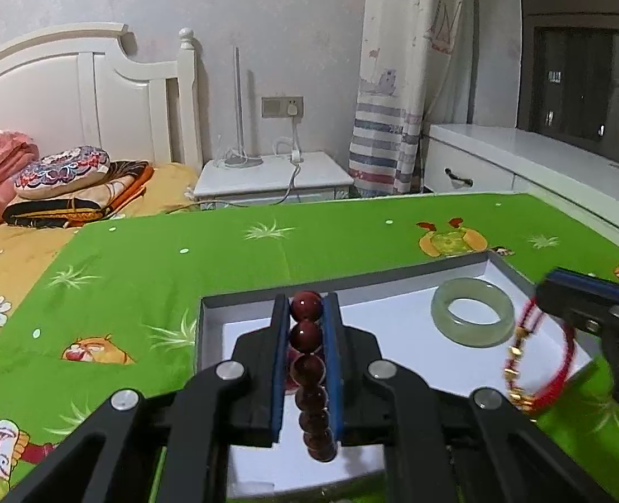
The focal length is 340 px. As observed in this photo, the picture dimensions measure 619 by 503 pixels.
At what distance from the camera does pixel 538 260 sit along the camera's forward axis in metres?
0.357

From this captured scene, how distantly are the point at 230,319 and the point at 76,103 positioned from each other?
1.372 metres

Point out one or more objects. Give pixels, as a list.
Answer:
- red cord bracelet (538, 354)

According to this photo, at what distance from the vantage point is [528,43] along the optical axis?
0.825m

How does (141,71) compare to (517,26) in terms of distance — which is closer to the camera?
(517,26)

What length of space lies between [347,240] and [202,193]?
735 millimetres

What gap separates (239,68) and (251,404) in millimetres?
1382

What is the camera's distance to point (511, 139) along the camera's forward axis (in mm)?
774

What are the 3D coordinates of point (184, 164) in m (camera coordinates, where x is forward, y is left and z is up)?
(1.315, 0.513, 0.347)

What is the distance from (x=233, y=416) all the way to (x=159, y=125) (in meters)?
1.391

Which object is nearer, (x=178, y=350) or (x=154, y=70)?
(x=178, y=350)

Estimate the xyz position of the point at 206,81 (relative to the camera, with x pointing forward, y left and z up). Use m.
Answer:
(1.203, 0.409, 0.665)

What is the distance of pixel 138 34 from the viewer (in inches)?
41.12

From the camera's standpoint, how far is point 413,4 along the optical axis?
0.837 metres

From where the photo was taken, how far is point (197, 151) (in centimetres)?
129.5

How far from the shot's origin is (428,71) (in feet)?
2.699

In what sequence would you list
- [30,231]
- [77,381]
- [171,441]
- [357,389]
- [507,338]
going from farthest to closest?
[30,231] → [507,338] → [77,381] → [357,389] → [171,441]

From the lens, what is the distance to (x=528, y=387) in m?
0.206
